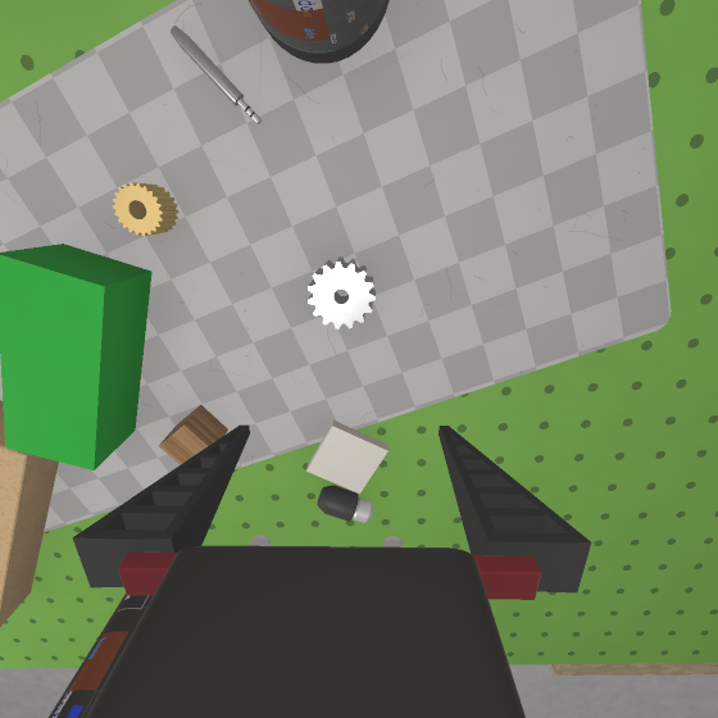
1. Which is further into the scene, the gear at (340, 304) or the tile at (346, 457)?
the tile
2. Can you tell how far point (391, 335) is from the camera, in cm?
24.9 cm
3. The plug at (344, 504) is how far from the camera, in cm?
28.2 cm
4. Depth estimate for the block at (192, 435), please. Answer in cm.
25.1 cm
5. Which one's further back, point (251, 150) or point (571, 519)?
point (571, 519)
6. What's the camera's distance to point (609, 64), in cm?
19.1 cm
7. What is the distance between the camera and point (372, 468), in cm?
28.2 cm
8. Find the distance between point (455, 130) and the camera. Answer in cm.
20.4 cm
